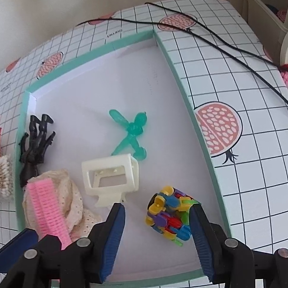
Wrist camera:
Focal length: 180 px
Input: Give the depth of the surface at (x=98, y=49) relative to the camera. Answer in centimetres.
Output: 24.1cm
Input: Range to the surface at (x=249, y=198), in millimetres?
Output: 151mm
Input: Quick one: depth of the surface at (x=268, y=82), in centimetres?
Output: 18.6cm
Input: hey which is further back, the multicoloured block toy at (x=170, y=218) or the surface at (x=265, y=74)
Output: The surface at (x=265, y=74)
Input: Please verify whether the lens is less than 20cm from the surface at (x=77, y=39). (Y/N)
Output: N
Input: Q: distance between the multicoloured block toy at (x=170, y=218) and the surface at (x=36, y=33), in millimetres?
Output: 591mm
